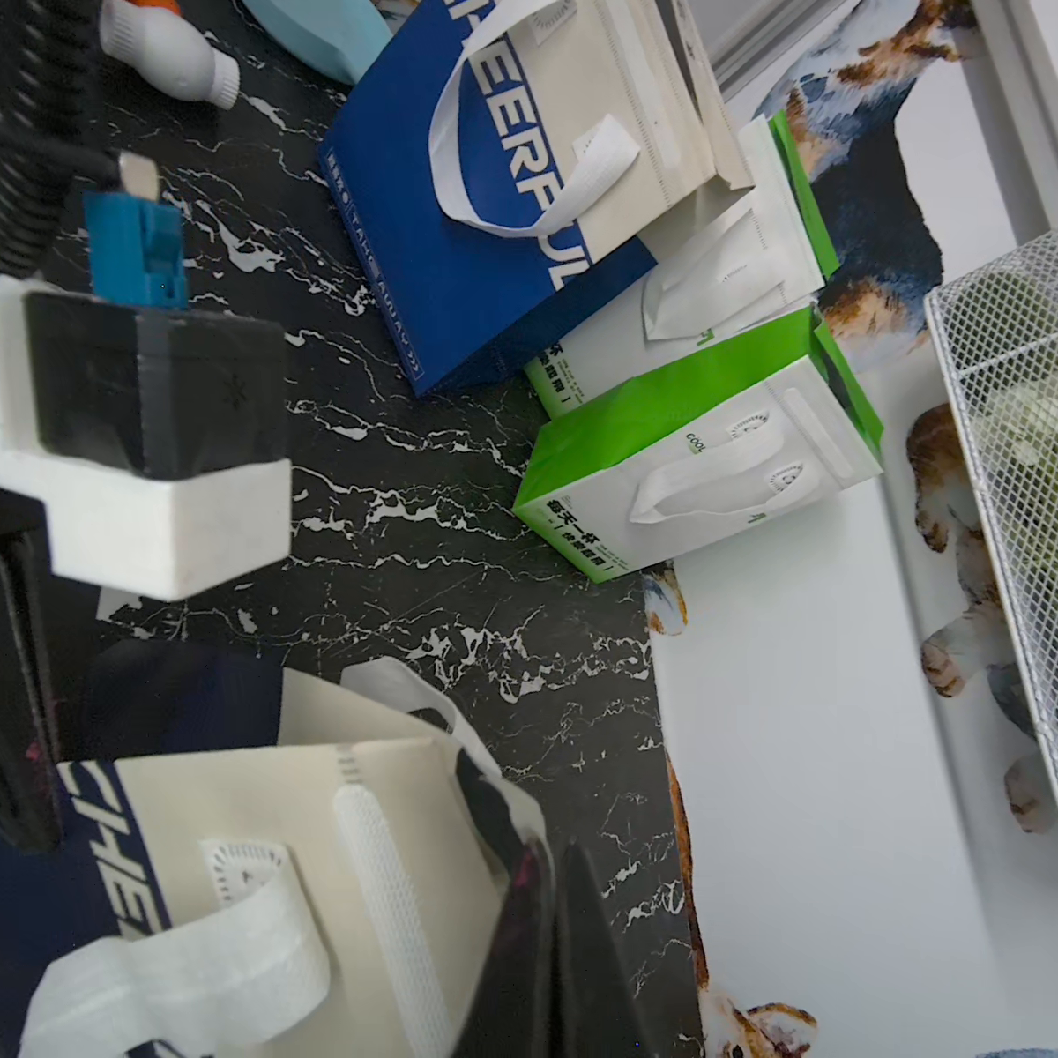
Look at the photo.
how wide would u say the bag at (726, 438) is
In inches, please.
5 inches.
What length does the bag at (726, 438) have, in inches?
10 inches.
